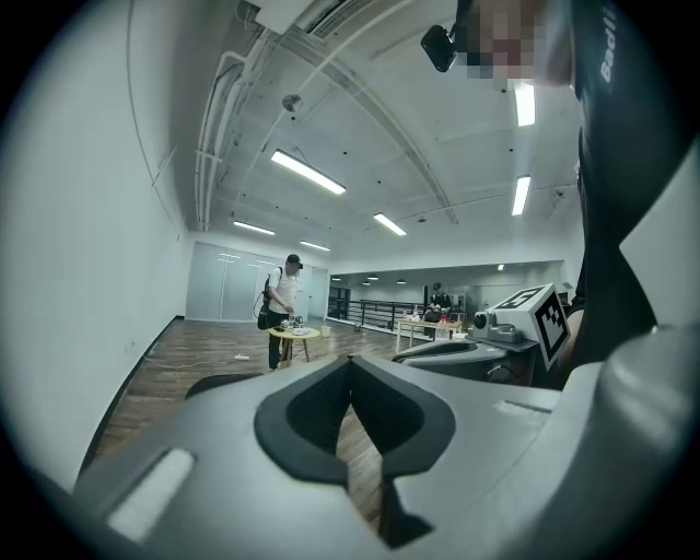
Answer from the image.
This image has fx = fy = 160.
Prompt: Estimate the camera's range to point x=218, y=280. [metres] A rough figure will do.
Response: 4.3

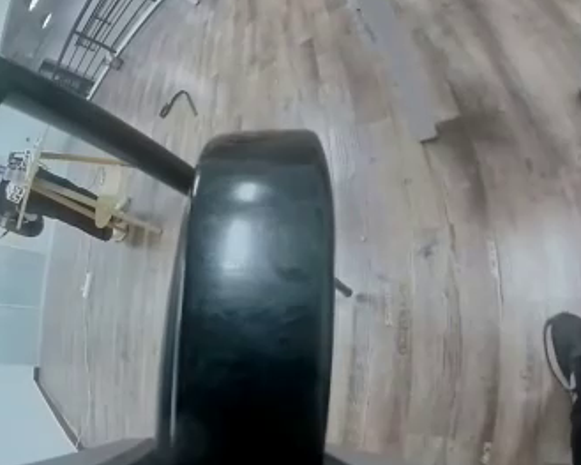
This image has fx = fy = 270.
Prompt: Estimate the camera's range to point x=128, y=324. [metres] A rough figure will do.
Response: 1.3

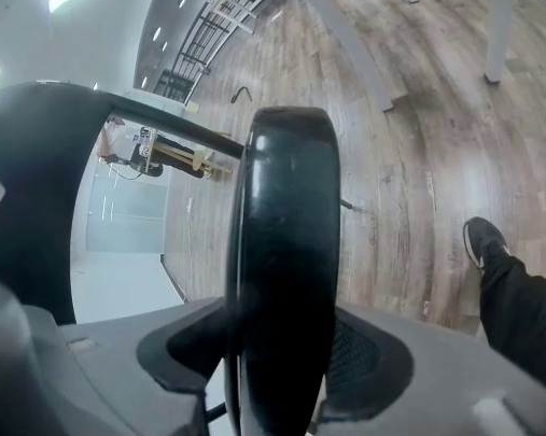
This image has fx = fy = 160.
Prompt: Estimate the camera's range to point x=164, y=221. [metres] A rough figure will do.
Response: 4.5

